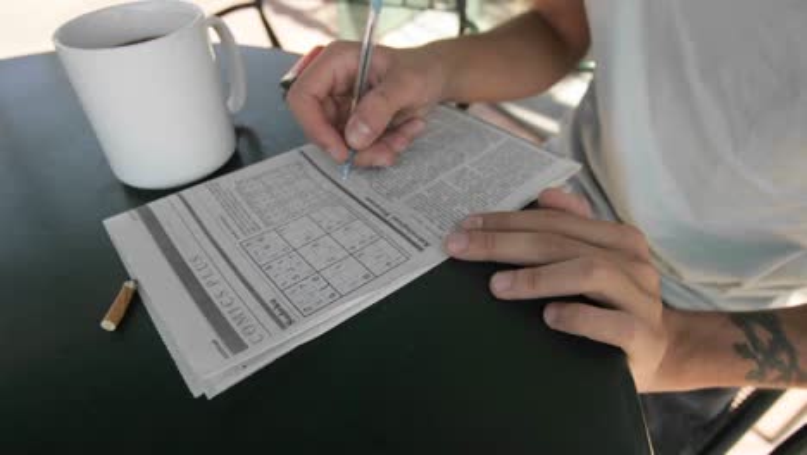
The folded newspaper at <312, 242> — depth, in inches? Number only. 17.6
